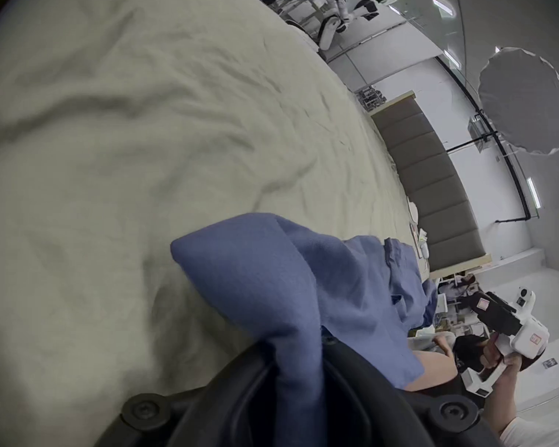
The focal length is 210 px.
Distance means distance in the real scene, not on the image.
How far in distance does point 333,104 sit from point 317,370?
0.55 m

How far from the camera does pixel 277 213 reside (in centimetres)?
15.2

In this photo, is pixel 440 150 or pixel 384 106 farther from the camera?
pixel 384 106

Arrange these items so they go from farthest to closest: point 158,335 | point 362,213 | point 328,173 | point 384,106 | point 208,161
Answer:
point 384,106 → point 362,213 → point 328,173 → point 208,161 → point 158,335

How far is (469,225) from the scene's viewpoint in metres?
0.81

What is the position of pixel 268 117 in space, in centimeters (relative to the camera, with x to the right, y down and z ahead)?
(-1.3, -10.7, 19.4)

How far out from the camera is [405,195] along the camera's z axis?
3.397 feet

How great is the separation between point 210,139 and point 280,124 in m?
0.10

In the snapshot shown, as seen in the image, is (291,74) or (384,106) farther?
(384,106)

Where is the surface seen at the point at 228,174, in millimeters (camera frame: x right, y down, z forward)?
(-33, -31, 130)

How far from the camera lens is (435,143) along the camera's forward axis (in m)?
0.96

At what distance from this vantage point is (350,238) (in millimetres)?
234

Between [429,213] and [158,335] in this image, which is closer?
[158,335]

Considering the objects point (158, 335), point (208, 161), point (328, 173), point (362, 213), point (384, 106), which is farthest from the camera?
point (384, 106)

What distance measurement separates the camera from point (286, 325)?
0.07 meters

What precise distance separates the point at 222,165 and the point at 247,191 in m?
0.02

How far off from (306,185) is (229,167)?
0.291 feet

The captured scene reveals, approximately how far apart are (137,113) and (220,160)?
60mm

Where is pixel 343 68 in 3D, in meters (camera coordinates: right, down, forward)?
(0.927, -2.481, 2.640)

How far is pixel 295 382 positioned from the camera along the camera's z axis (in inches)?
2.33

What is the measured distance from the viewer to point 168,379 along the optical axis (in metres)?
0.06

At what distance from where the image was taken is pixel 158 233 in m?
0.09
